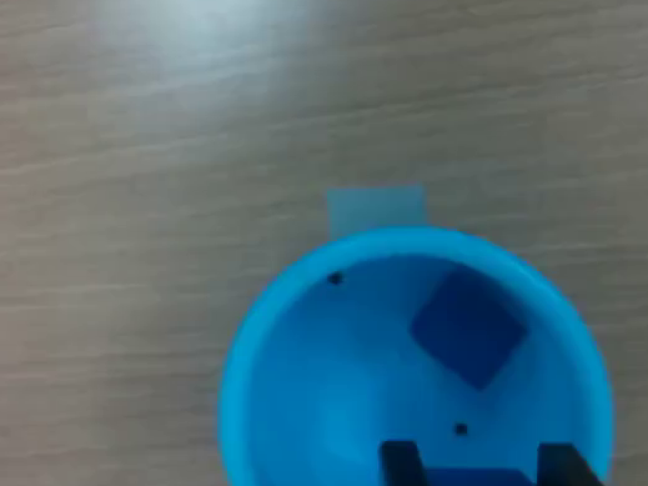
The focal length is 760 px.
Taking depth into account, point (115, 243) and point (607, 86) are 6.9 inches apart.
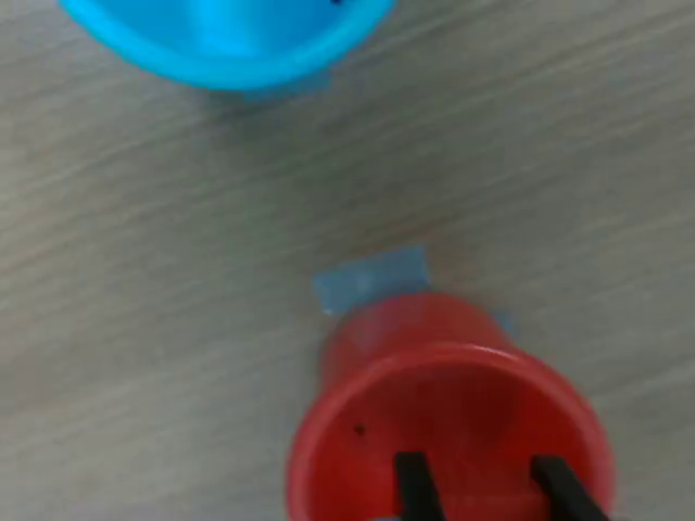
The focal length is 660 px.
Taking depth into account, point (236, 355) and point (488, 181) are 4.7 inches apart.
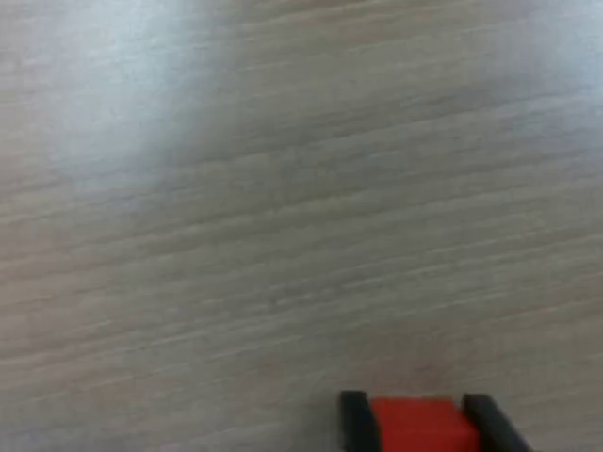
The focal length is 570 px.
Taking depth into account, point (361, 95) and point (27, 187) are 3.9 inches apart.
